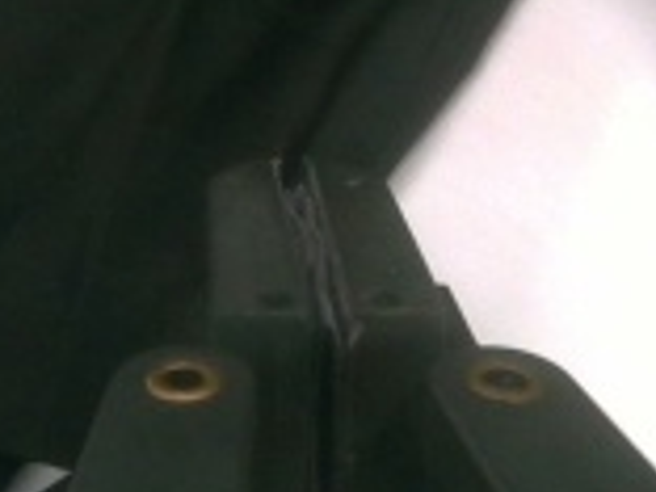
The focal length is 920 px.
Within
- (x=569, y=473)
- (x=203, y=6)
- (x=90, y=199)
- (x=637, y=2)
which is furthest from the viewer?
(x=637, y=2)

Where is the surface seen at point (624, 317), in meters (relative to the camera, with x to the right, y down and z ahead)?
(0.064, 0.015, 0.214)

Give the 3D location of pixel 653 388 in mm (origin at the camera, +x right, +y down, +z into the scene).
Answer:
(69, 30, 210)

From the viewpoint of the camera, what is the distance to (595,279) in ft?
0.70

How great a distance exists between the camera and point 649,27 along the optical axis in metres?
0.26

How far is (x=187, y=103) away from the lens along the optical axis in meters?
0.17

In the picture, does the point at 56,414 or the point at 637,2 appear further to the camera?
the point at 637,2

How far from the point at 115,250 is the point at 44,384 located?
30 mm

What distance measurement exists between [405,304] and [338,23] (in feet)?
0.43

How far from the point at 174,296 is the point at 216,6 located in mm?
64

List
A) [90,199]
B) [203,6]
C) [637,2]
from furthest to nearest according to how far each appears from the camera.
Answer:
[637,2] → [203,6] → [90,199]

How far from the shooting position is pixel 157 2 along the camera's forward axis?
0.581 ft

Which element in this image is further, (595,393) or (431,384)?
(595,393)

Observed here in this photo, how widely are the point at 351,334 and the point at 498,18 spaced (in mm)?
167

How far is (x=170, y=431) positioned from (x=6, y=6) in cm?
11.9

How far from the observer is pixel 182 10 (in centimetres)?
18.0

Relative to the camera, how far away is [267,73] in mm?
186

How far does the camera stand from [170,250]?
0.16 metres

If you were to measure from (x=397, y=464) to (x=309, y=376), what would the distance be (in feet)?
0.04

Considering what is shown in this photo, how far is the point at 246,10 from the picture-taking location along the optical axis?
18.9cm

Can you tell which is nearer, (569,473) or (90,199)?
(569,473)

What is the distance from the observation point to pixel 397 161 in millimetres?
195

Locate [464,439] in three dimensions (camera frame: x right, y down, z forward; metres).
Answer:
(0.009, 0.013, 0.067)
